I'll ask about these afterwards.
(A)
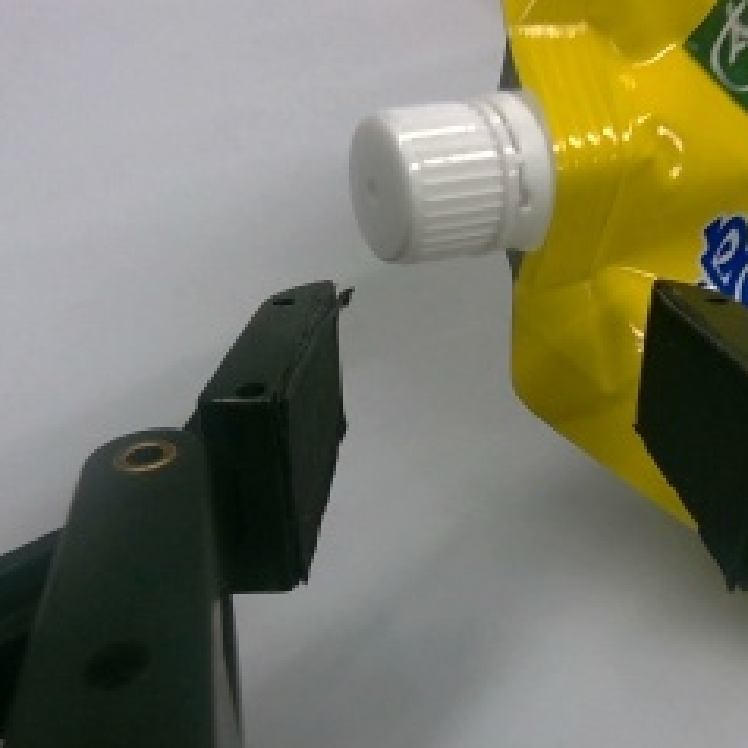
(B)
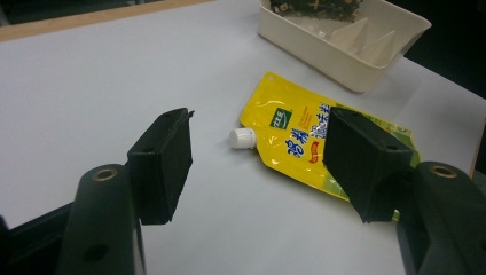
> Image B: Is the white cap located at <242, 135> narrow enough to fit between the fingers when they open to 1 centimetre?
No.
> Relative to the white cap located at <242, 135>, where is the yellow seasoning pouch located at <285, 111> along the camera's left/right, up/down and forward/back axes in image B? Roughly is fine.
Right 5 centimetres, up 3 centimetres, forward 5 centimetres.
